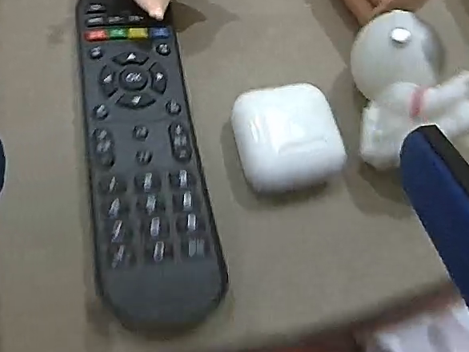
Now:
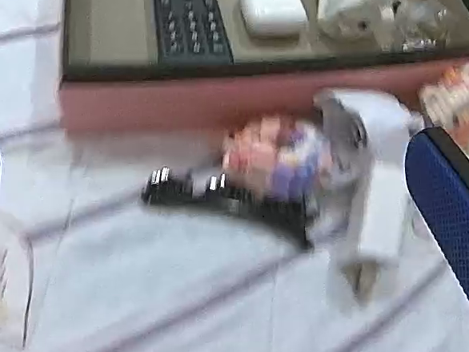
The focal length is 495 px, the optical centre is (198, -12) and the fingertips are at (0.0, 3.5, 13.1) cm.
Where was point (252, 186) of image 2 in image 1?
out of view
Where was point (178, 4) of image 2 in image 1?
[127, 153]
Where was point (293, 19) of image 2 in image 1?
[323, 162]
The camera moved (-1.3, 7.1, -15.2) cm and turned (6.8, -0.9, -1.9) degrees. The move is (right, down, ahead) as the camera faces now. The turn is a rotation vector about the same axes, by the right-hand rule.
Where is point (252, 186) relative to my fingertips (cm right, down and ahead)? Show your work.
Match in image 1: out of view, so can't triangulate
Depth ≈ 23.5 cm
Right of the camera ≈ 2.8 cm
Down from the camera ≈ 10.0 cm
Offset = (right, down, depth) - fingertips = (2.8, 10.0, 23.5) - (0.0, 3.5, 13.1) = (2.8, 6.5, 10.4) cm
If I closed now, would that point be between the fingertips? no
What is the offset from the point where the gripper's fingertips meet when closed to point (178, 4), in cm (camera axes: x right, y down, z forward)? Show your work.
Match in image 1: (127, 153)
Lens distortion: small
With the camera's turn undone = (127, 153) rotated by (-6.8, 0.9, 1.9) degrees = (125, 218)
Disparity in y = 218 - 4 = 214 px
Pixels from centre = 218 - (-12) = 230 px
Depth = (focal length · move down - pixels from centre · move ahead) / disparity = (495 · 7.1 - 230 · (-15.2)) / 214 = (3514.5 - (-3496)) / 214 = 7010.5 / 214 = 32.8 cm
Right of the camera = (x - centre x) · depth / focal length = (178 - 198) · 32.8 / 495 = -1.3 cm
Down from the camera = (y - centre y) · depth / focal length = (4 - (-12)) · 32.8 / 495 = 1.1 cm
Offset = (right, down, depth) - fingertips = (-1.3, 1.1, 32.8) - (0.0, 3.5, 13.1) = (-1.3, -2.4, 19.7) cm
If I closed now, would that point be between the fingertips? no
